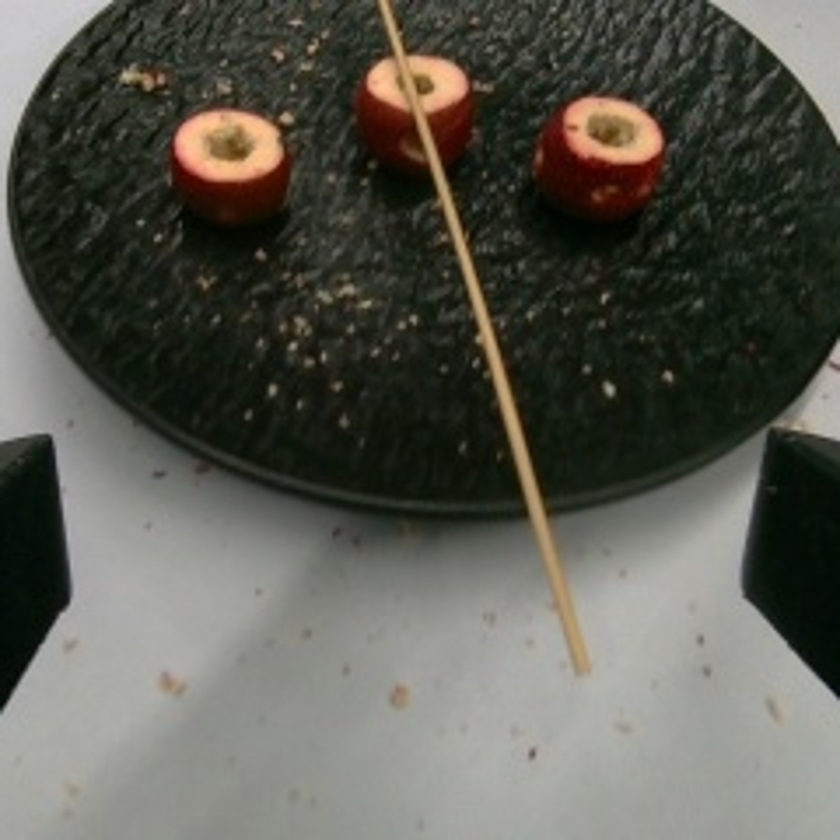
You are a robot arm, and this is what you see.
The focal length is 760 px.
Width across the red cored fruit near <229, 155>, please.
2.7 cm
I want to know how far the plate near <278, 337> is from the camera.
17.3 cm
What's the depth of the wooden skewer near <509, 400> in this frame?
16.0 cm
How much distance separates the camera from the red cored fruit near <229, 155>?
18.9 cm
